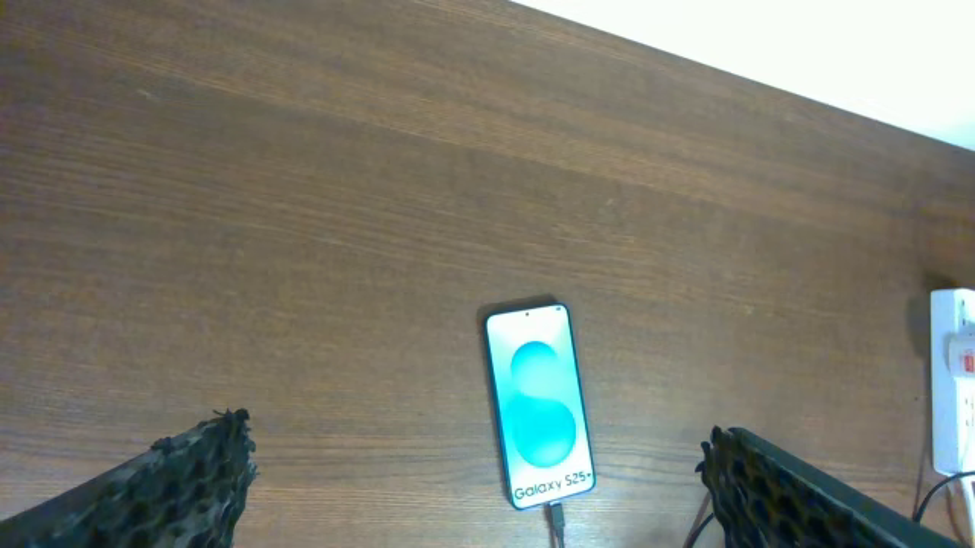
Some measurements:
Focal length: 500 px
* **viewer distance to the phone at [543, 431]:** 40.3 centimetres
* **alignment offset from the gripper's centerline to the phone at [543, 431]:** 4.4 centimetres to the right / 22.0 centimetres down
